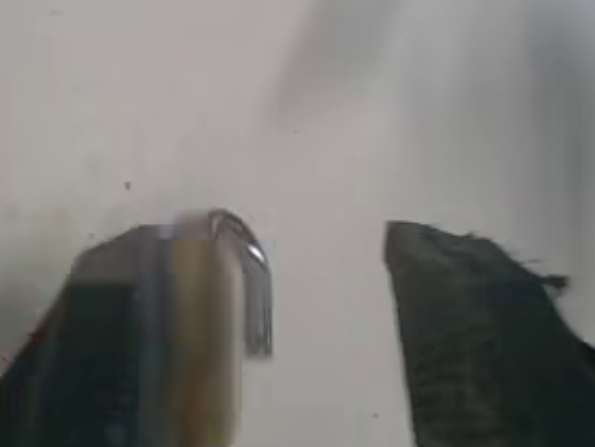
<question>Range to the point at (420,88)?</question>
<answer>Approximately 9.6 in.</answer>
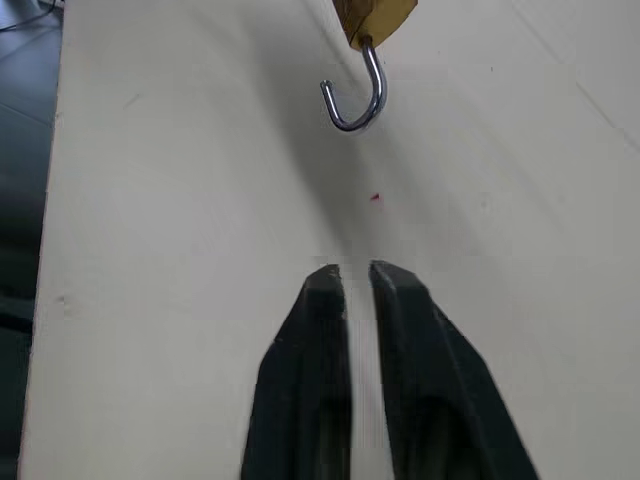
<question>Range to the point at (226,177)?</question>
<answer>Approximately 8.4 in.</answer>
